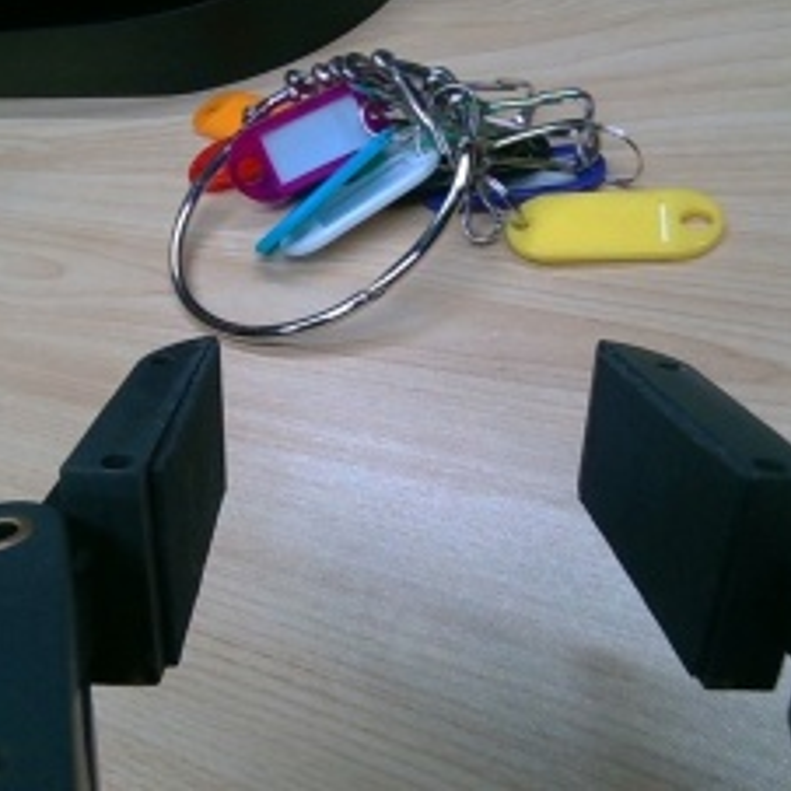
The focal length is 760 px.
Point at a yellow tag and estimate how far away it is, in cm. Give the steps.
Position in the image: (607, 222)
Edges: (509, 225), (722, 225)
Span in pixels = 722 - 509 = 213 px
Real span ≈ 4.7 cm
Distance = focal length * real span / span in pixels = 760 * 4.7 / 213 = 16.8 cm
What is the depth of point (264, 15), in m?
0.265
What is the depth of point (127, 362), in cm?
19.5
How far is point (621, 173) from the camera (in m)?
0.192
